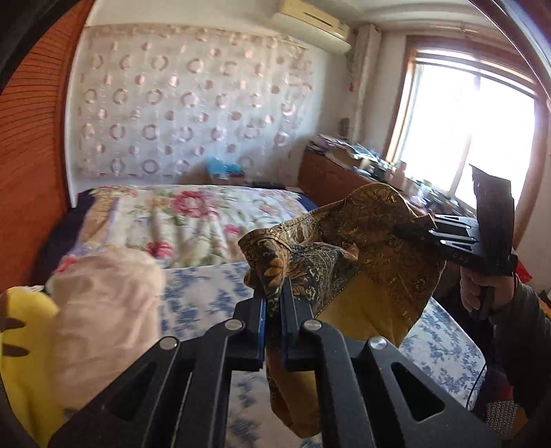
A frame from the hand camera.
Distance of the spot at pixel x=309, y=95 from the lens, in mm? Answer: The depth is 1853 mm.
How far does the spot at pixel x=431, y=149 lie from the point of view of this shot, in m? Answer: Roughly 1.386 m from the viewpoint.
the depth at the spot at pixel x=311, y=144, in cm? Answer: Depth: 214.6 cm.
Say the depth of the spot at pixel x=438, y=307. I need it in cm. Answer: Roughly 35.7 cm.
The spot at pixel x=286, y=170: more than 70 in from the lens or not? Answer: yes
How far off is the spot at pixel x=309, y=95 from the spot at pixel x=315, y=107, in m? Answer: Somewhere around 0.161 m.
